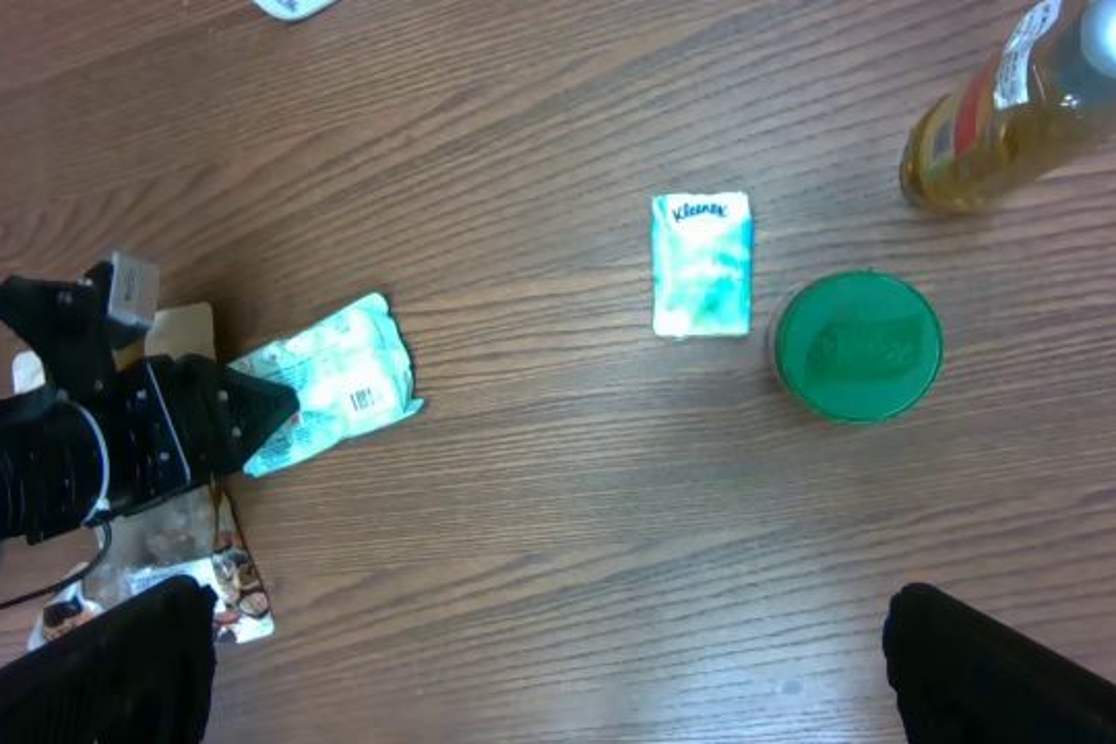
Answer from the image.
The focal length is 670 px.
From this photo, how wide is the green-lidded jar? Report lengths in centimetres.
About 6.6cm.

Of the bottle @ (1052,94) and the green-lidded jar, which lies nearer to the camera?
The bottle.

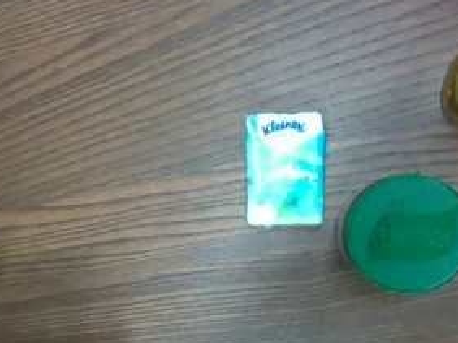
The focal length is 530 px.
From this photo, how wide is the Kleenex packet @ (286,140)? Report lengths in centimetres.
About 5.0cm.

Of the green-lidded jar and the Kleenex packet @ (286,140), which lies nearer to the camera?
The green-lidded jar.

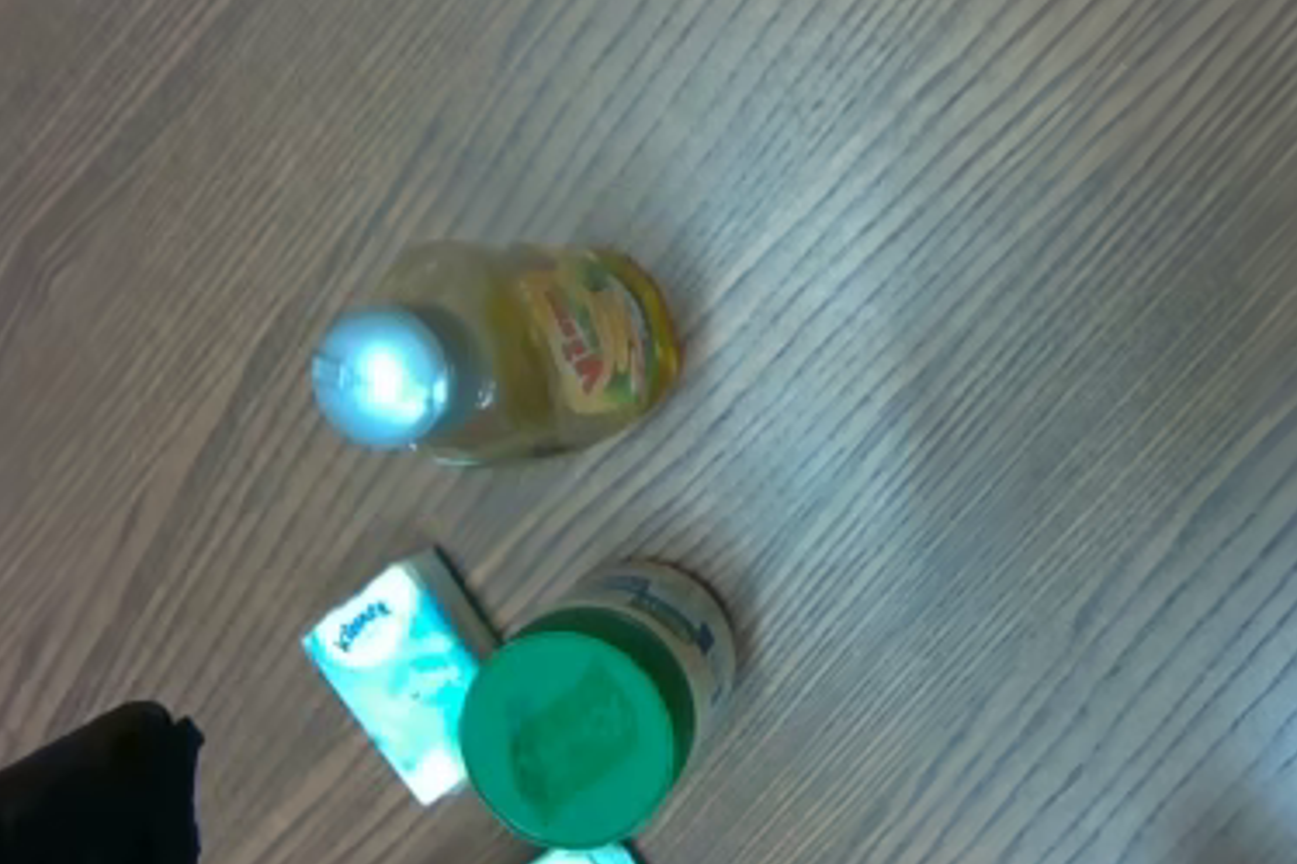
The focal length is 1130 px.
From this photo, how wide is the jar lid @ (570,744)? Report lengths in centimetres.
About 6.5cm.

